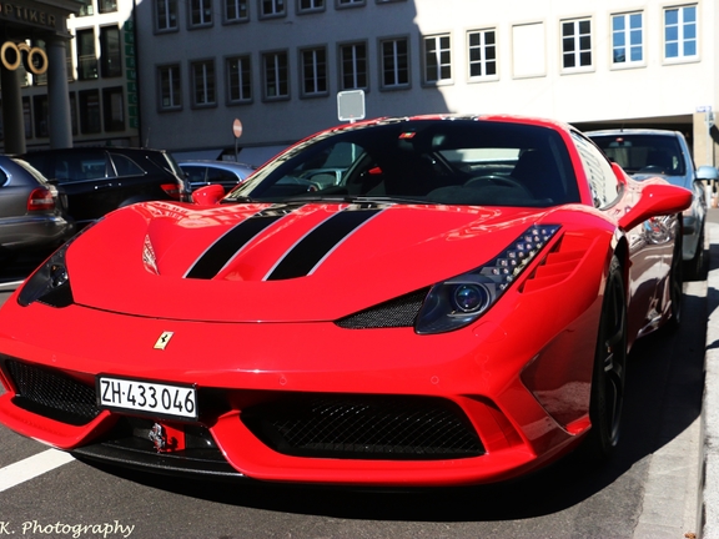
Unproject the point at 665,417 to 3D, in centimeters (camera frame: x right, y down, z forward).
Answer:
(130, 63, 453)

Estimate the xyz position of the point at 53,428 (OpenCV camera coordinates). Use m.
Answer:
(-0.94, 0.49, 3.26)

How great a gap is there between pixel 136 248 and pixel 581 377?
153 centimetres

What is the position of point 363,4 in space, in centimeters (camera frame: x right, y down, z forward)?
(17, -1027, 4128)

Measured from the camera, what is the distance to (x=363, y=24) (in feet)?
136

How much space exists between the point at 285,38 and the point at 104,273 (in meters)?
40.7

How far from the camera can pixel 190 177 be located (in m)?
18.6

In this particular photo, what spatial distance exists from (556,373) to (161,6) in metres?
45.1

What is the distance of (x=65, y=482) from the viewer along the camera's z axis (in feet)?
11.6

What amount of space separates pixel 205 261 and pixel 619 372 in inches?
62.3

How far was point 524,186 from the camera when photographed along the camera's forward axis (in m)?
4.15

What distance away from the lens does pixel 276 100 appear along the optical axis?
43.1 meters

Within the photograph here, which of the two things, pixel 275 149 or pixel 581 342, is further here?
pixel 275 149

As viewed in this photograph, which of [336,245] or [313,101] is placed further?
[313,101]

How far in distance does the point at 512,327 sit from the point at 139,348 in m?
1.06

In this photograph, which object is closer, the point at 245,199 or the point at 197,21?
the point at 245,199

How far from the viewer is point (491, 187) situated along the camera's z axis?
4.15 metres

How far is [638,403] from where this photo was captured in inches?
188

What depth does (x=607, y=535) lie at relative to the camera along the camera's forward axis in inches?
119

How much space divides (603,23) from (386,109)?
8.65 meters

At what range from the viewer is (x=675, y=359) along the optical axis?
5.85 metres

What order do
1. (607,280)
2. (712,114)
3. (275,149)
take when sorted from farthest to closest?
(275,149), (712,114), (607,280)

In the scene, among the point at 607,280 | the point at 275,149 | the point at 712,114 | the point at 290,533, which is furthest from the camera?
the point at 275,149
